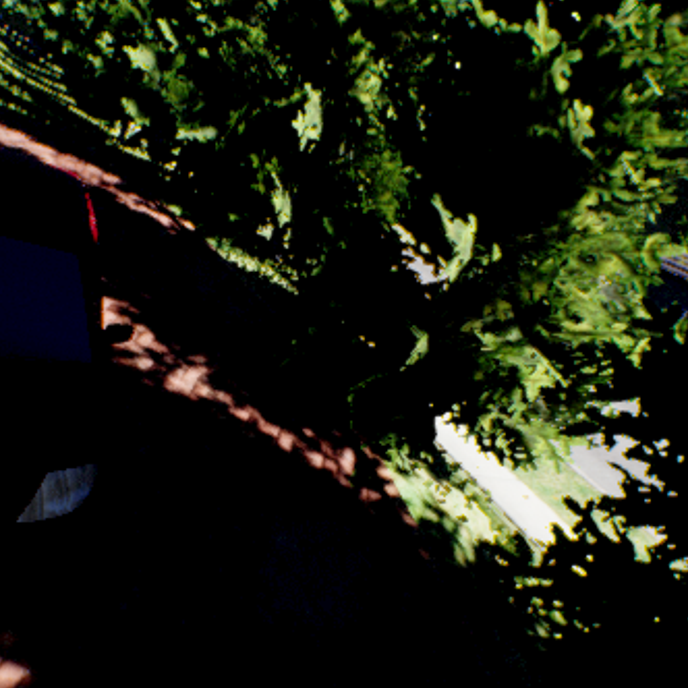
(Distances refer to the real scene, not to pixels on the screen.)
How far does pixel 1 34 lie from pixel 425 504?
49.5 meters

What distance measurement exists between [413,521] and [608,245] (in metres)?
3.68

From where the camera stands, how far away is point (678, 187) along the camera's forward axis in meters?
77.6

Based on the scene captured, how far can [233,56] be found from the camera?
1631 cm

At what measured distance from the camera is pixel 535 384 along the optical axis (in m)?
6.64

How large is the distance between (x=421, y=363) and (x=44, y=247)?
424 centimetres

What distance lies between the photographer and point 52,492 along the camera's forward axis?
402cm

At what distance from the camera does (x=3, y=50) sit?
41.3m

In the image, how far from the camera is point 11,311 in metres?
4.53

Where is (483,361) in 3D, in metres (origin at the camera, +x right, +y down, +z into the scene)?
(1.36, 0.22, 6.81)

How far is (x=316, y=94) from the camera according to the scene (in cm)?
1114

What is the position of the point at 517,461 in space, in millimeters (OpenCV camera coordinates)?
(2005, 1431, 7993)

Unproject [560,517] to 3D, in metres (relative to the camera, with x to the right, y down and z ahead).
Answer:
(3.21, 2.67, 10.19)

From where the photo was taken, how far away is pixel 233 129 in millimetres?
11042

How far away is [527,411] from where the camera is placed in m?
7.57
